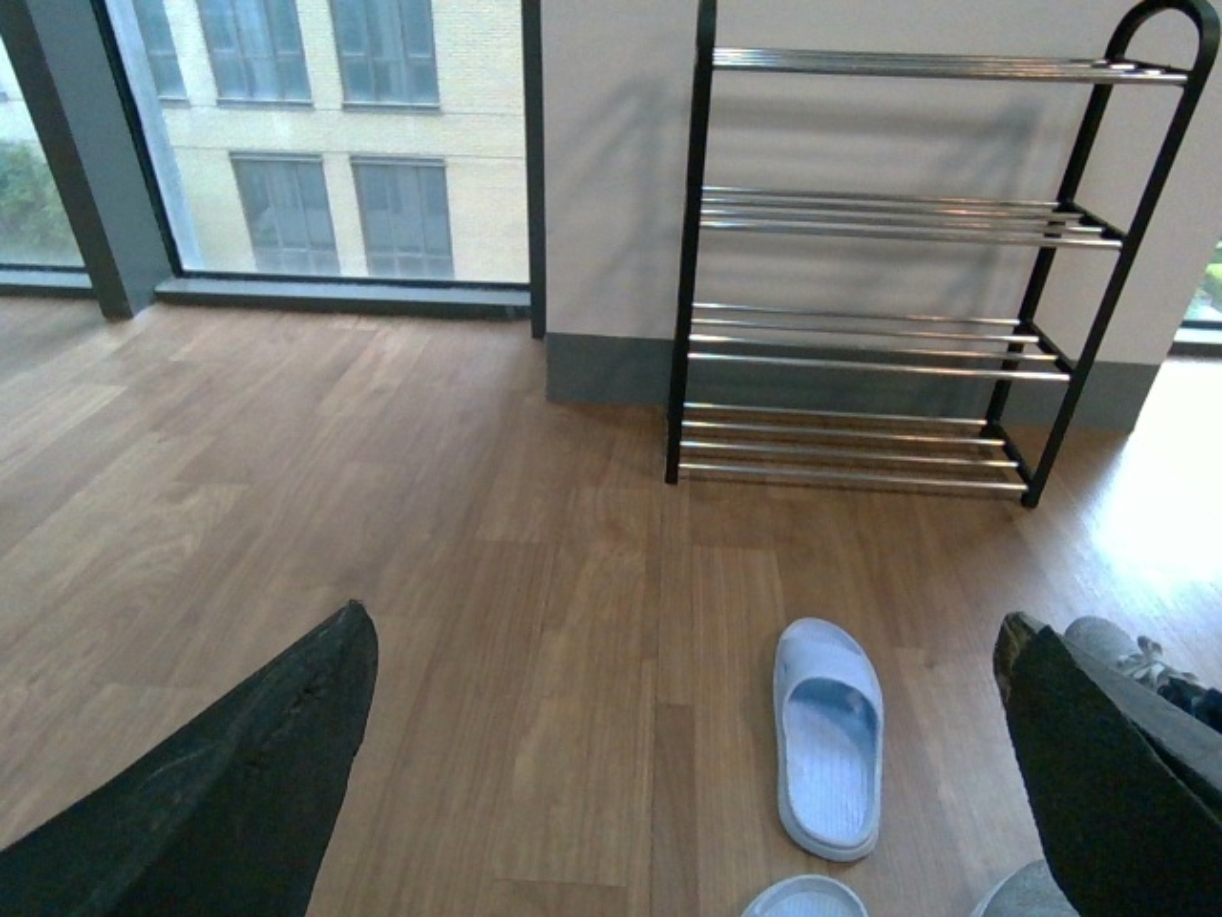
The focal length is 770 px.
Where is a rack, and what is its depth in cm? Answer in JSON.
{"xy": [728, 440], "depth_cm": 114.3}
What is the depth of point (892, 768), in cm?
67.9
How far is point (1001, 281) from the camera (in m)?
1.118
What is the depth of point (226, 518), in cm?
96.8
